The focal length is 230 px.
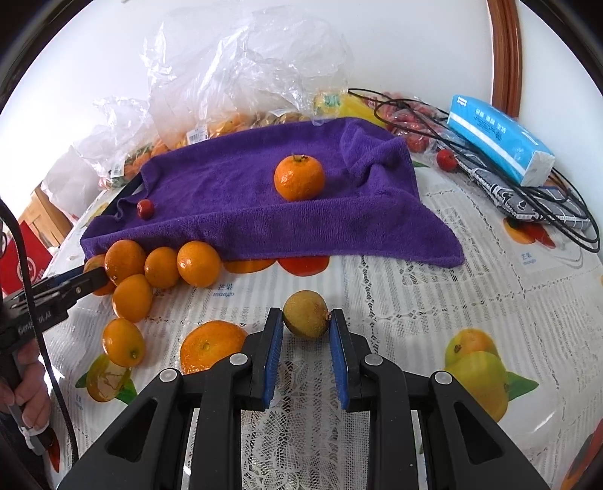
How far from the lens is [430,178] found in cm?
21.2

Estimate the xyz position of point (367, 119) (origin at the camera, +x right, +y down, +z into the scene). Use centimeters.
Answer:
(9.0, -20.1, 28.9)

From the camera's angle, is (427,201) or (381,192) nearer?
(381,192)

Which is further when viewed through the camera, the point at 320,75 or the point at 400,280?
the point at 320,75

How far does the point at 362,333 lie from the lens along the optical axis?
124mm

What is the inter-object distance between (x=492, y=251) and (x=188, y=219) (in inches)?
9.41

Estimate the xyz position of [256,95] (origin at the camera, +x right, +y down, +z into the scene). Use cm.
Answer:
(-8.2, -26.3, 30.8)

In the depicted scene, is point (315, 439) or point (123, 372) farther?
point (123, 372)

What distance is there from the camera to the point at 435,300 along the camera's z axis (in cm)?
12.9

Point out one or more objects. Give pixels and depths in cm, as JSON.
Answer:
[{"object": "small brownish-yellow fruit", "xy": [305, 314], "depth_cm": 10.8}]

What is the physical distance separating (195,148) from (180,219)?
214 millimetres

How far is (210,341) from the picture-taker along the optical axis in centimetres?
9.8

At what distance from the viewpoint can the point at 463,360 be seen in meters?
0.100

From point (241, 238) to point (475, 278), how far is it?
170 millimetres

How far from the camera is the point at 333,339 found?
97 millimetres

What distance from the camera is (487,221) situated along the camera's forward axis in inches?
6.36

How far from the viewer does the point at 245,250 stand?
0.541 feet

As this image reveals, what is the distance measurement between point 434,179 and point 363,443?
24.1cm
